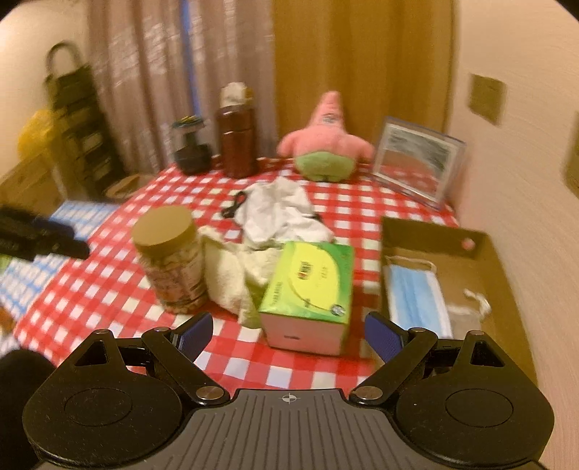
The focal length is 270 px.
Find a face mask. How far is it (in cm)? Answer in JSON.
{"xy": [415, 296], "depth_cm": 35.8}
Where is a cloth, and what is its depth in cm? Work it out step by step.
Position in the image: (276, 213)
Endpoints: (234, 216), (313, 208)
Apparent size = √((313 - 234)² + (216 - 208)²) = 79 px
Physical size ≈ 14.6 cm
Distance = focal length · physical size / apparent size = 270 · 14.6 / 79 = 49.9 cm
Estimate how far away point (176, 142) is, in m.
0.723
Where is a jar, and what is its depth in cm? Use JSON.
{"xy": [165, 240], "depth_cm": 31.2}
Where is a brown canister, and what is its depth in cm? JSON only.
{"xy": [238, 137], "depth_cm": 65.9}
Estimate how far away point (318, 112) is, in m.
0.660
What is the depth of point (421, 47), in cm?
50.2
